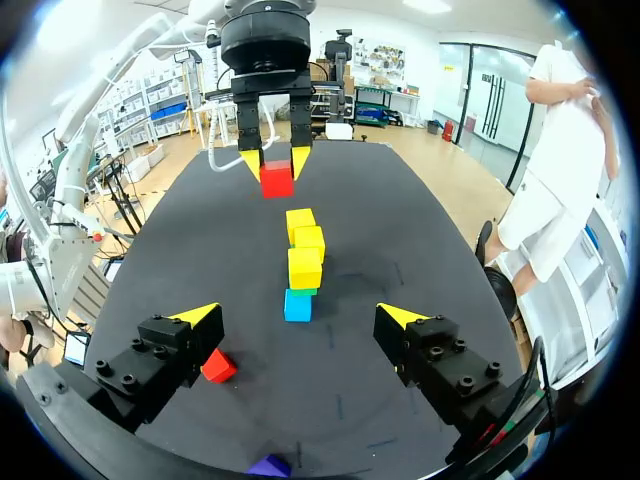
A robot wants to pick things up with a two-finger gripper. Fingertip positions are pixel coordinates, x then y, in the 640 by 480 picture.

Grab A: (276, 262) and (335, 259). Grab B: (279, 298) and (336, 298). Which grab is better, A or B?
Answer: A

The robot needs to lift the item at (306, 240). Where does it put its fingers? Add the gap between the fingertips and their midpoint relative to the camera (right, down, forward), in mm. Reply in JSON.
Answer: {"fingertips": [[285, 256], [330, 253]], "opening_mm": 51, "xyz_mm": [2, 26, 242]}

